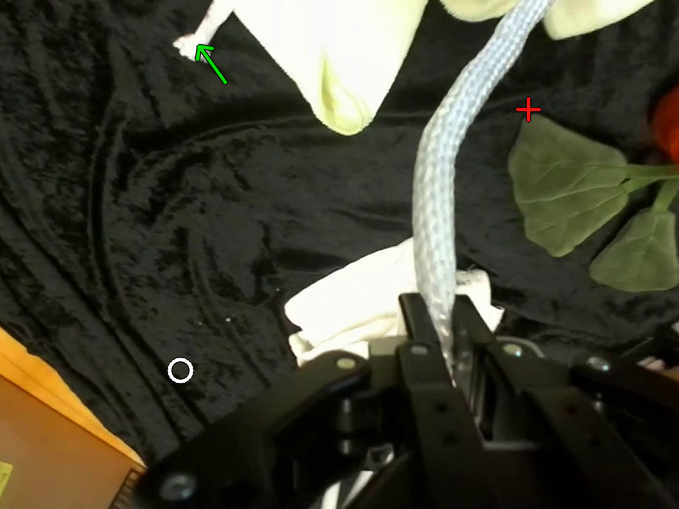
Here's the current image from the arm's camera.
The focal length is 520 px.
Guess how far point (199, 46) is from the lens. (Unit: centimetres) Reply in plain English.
From the viewpoint of this photo, point (199, 46) is 39.0 cm away.
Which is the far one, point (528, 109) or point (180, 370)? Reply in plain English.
When point (528, 109) and point (180, 370) are compared by camera distance, the farther is point (180, 370).
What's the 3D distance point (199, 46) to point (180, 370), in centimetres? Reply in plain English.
From point (199, 46) to point (180, 370) it is 34.4 cm.
